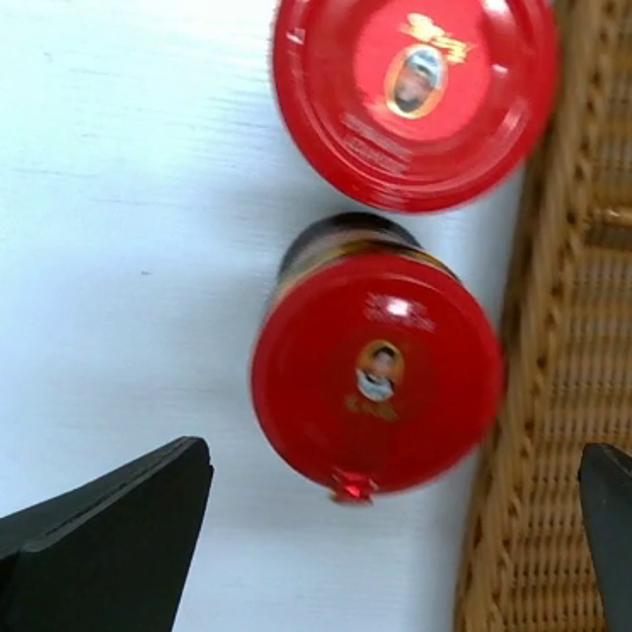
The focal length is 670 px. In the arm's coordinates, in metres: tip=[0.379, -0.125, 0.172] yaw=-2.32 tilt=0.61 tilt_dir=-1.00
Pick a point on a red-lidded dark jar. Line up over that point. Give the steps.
Red-lidded dark jar: pixel (377, 370)
Where the gripper would land: (378, 416)
Gap right in the picture ≈ 0.000 m
Gap up in the picture ≈ 0.013 m
Picture right, in the arm's axes = (cos(yaw), sin(yaw)) = (cos(-2.32), sin(-2.32)) = (-0.681, -0.732)
Picture up, in the arm's axes = (-sin(yaw), cos(yaw)) = (0.732, -0.681)
Move = gap right × picture right + gap up × picture up = 0.000 × (-0.681, -0.732) + 0.013 × (0.732, -0.681) = (0.010, -0.009) m
Target = tip + move = (0.379, -0.125) + (0.010, -0.009) = (0.389, -0.134) m
Length of the move = √(0.010² + (-0.009)²) = 0.013 m
Lined up already (within 0.02 m)? 0.013 < 0.02, so yes
